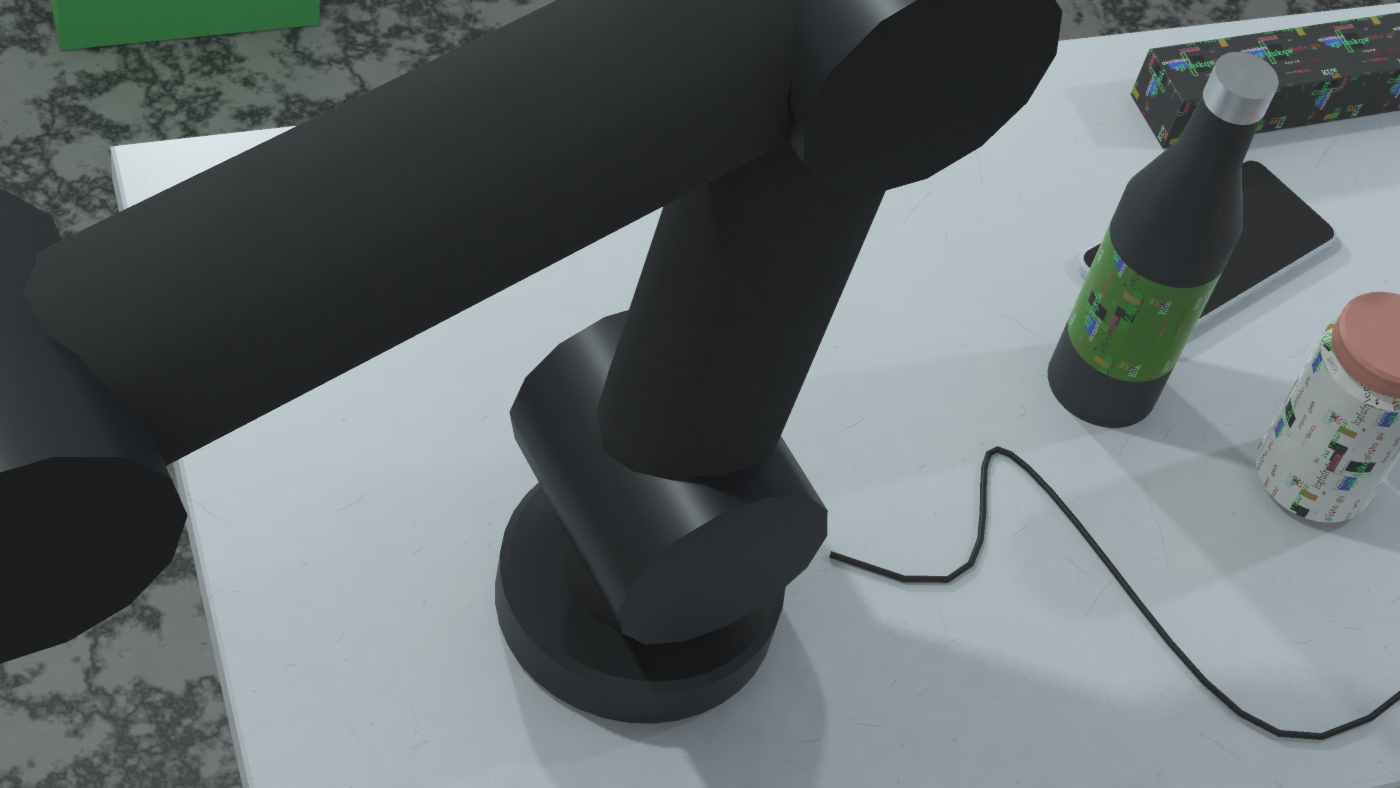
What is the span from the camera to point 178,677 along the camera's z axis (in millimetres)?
2141

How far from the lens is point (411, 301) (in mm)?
766

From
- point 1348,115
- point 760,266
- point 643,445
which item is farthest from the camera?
point 1348,115

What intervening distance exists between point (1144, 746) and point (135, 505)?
22.87 inches

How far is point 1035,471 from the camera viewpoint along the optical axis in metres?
1.23

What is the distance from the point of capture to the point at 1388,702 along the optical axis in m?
1.17

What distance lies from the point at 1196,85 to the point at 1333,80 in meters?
0.09

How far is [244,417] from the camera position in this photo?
0.76 m

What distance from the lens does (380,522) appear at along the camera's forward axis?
1.15 metres

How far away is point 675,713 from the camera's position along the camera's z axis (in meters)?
1.10

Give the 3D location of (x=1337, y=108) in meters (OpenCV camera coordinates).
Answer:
(0.377, -0.169, 1.418)

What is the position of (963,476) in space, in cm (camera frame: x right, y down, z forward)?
(13.4, 4.2, 122.3)

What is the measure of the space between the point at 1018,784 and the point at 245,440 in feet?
1.33

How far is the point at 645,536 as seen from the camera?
999 millimetres

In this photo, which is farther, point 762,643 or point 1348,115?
point 1348,115

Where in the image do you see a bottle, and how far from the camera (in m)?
[1162,255], 1.153 m

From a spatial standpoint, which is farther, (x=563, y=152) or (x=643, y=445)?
(x=643, y=445)

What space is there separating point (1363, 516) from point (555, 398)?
1.515 ft
